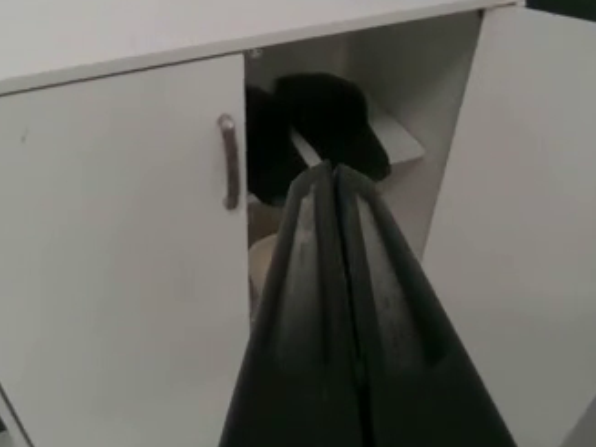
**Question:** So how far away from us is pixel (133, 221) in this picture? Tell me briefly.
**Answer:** Estimated at 0.465 m.

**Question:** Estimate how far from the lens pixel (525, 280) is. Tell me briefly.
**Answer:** It's about 0.691 m away.

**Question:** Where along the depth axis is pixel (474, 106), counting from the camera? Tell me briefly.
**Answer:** 0.571 m or so.

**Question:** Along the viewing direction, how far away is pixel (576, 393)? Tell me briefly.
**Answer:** 0.799 m, roughly.

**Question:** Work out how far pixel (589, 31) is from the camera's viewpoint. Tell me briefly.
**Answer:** I'd say 0.485 m.

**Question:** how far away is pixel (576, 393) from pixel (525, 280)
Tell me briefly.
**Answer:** Roughly 0.220 m.

